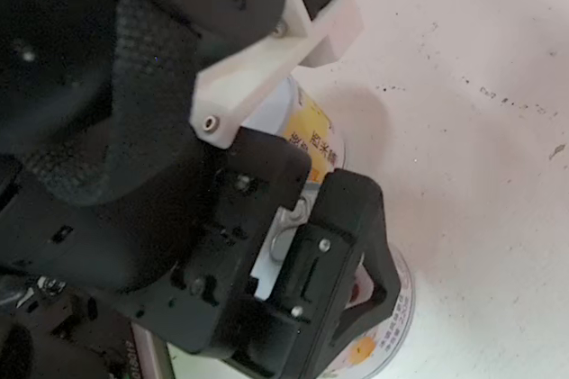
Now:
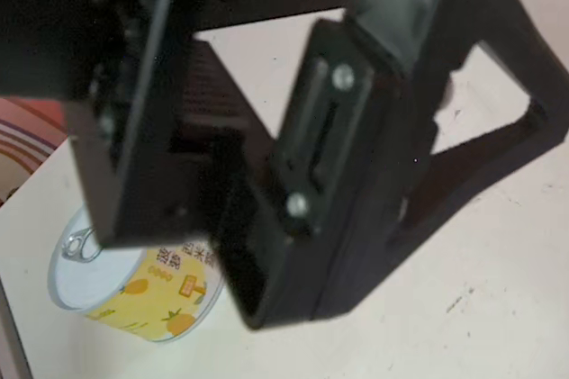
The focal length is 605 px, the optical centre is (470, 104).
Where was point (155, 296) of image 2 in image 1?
hidden
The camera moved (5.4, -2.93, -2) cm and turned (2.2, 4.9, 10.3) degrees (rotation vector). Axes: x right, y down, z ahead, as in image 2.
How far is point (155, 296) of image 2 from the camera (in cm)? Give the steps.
Same point in image 1: hidden, so can't triangulate
Depth by eye ≈ 33.6 cm
